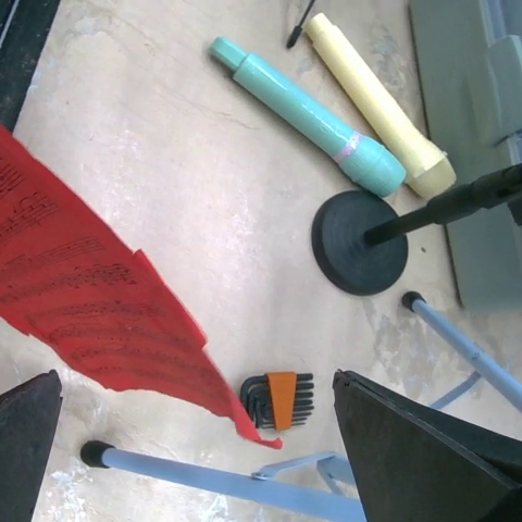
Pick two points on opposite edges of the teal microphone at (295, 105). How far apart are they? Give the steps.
True size ≈ 23.6 cm
Edges: (214, 40), (399, 188)
Size in the image = √((399 − 214)² + (188 − 40)²) = 237 px
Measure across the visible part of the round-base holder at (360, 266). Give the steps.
True size ≈ 10.6 cm
Edges: (339, 193), (378, 291)
Size in the image = √((378 − 339)² + (291 − 193)²) = 105 px
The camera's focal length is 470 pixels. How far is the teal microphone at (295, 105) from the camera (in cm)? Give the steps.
Distance from the camera = focal length × true size / size in the image = 470 × 23.6 / 237 = 46.8 cm
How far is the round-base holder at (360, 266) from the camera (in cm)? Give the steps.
Distance from the camera = focal length × true size / size in the image = 470 × 10.6 / 105 = 47.4 cm
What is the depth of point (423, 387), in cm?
48.4
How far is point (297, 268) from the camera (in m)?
0.465
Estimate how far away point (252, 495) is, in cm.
27.1
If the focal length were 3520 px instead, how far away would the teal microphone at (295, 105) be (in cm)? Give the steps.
Distance from the camera = focal length × true size / size in the image = 3520 × 23.6 / 237 = 350.5 cm
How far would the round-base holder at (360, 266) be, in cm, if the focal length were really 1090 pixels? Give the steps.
Distance from the camera = focal length × true size / size in the image = 1090 × 10.6 / 105 = 110.0 cm
